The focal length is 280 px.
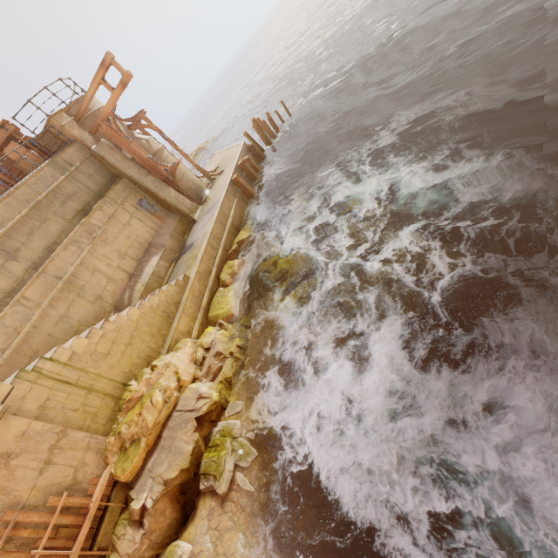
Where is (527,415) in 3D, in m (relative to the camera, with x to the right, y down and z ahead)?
(3.62, 1.99, 4.07)

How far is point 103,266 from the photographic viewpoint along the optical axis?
1077 cm

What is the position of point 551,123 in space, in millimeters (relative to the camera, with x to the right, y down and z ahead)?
(6557, -3746, 6715)

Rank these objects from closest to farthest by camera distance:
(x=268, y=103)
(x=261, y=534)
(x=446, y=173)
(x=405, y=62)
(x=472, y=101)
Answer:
(x=261, y=534)
(x=446, y=173)
(x=472, y=101)
(x=405, y=62)
(x=268, y=103)

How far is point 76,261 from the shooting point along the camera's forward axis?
998 centimetres

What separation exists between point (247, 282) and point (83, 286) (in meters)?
5.86

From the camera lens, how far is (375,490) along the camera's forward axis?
15.6ft

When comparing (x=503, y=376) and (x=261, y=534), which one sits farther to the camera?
(x=261, y=534)

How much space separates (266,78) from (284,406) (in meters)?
53.8

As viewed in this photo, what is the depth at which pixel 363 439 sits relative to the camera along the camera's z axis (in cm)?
526

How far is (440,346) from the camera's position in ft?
17.4

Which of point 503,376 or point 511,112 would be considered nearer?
point 503,376

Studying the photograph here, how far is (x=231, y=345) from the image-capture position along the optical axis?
8.66m

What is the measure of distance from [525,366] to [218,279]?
937 centimetres

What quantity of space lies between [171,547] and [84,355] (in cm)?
462

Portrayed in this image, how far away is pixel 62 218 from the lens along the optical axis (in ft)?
34.4

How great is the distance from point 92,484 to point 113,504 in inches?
24.7

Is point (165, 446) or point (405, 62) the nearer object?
point (165, 446)

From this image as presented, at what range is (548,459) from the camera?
12.1ft

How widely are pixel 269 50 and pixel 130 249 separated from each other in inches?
3350

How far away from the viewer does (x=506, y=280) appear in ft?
17.5

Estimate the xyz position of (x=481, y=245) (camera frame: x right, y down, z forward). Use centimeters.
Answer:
(436, -72, 600)

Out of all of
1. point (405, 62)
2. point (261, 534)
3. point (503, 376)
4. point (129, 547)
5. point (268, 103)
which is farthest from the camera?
point (268, 103)
